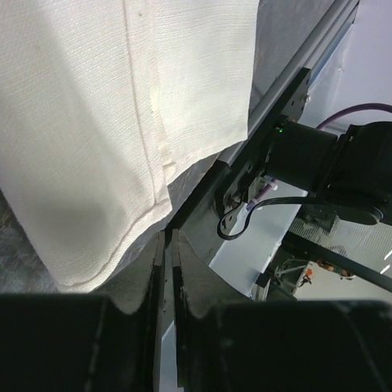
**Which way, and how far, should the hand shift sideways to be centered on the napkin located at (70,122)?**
Estimate: 3.4 centimetres left.

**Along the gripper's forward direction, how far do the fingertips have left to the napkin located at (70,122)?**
That'd be 1.1 centimetres.

